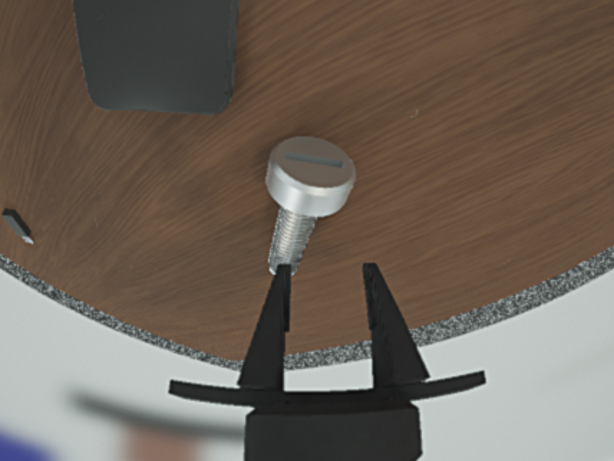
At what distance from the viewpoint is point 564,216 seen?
0.608 feet

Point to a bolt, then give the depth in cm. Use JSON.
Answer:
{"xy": [304, 191], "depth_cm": 11.0}

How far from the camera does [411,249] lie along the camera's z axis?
21.2cm

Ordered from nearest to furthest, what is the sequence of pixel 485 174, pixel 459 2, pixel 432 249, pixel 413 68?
pixel 459 2, pixel 413 68, pixel 485 174, pixel 432 249

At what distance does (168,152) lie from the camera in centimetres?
13.7

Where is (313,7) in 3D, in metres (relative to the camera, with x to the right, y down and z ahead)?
(0.003, -0.081, 0.085)

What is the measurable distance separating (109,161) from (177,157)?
0.045 meters

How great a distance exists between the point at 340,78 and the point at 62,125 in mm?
150

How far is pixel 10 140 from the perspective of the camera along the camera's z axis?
113 mm

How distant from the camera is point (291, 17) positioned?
0.088m

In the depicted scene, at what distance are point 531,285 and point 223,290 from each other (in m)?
0.368

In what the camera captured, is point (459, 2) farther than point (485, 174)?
No

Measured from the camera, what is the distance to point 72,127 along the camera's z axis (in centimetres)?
11.6

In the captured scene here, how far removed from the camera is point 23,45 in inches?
2.84

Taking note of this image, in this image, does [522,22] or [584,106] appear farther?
[584,106]

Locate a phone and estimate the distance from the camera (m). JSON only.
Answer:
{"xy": [158, 22], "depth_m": 0.077}

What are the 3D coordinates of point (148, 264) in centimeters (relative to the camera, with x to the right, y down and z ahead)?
(-13.8, 3.2, 23.0)

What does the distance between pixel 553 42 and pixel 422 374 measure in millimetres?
154

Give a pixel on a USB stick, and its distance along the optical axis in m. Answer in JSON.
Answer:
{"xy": [17, 224], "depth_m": 0.171}

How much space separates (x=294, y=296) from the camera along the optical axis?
274mm
